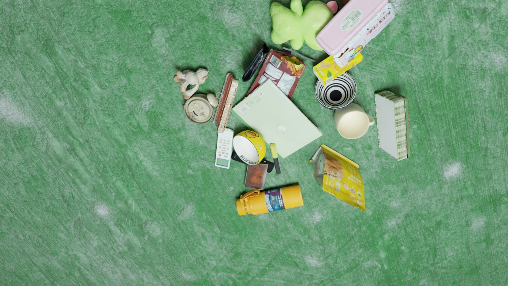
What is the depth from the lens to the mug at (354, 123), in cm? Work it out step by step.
Opposite edges: (336, 110), (363, 135)
Physical span across the line of sight ~ 11.5 cm
Apparent span = sqrt((363 - 336)**2 + (135 - 110)**2) = 37 px
Focal length ~ 360 px
Depth = focal length * physical span / apparent span = 360 * 11.5 / 37 = 111.9 cm
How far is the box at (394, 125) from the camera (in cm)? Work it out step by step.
Opposite edges: (390, 91), (394, 157)
Physical span across the line of sight ~ 20.5 cm
Apparent span = sqrt((394 - 390)**2 + (157 - 91)**2) = 66 px
Depth = focal length * physical span / apparent span = 360 * 20.5 / 66 = 111.8 cm
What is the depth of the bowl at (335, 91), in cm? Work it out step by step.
Opposite edges: (314, 90), (356, 90)
Physical span across the line of sight ~ 12.7 cm
Apparent span = 356 - 314 = 42 px
Depth = focal length * physical span / apparent span = 360 * 12.7 / 42 = 108.9 cm
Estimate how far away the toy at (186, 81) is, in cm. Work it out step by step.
Opposite edges: (173, 77), (207, 77)
Physical span across the line of sight ~ 10.3 cm
Apparent span = 207 - 173 = 34 px
Depth = focal length * physical span / apparent span = 360 * 10.3 / 34 = 109.1 cm
